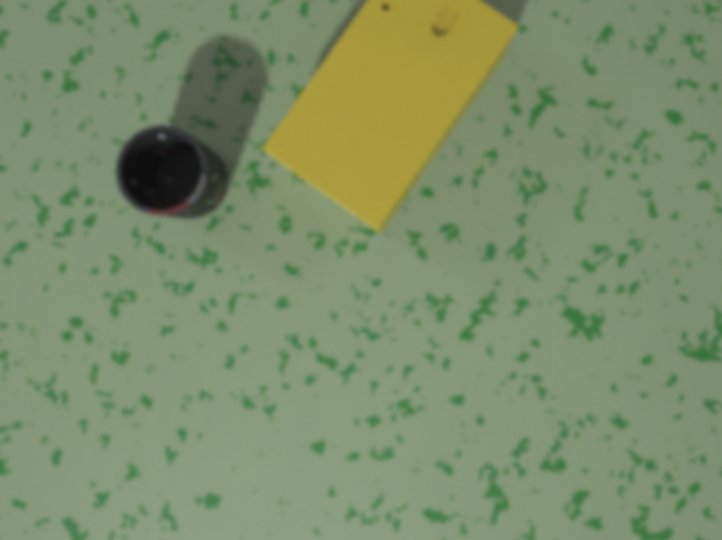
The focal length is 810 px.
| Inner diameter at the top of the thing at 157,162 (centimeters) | 4.3 |
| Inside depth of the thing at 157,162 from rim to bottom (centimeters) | 5.7 |
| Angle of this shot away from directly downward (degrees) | 3 |
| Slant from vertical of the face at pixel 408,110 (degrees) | 90 |
